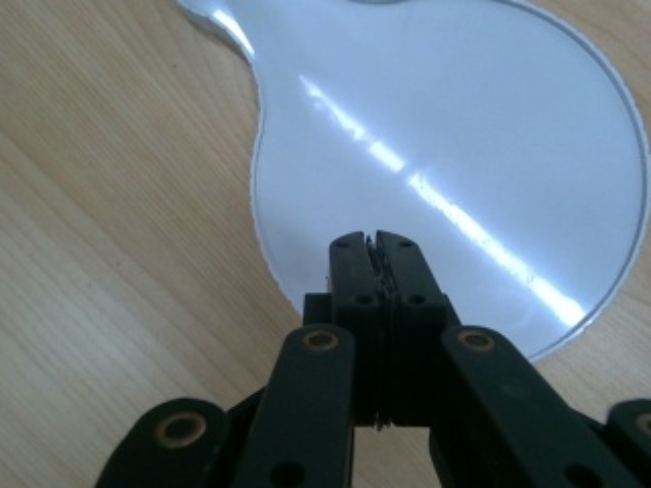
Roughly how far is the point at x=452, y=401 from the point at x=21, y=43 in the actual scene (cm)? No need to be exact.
27 cm.
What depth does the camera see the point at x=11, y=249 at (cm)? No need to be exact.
23 cm.
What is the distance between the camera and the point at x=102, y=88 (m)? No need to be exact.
0.22 m.
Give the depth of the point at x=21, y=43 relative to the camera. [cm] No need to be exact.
23 cm.
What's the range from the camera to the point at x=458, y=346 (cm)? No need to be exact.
7 cm.
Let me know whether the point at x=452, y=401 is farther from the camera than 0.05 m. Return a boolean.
True
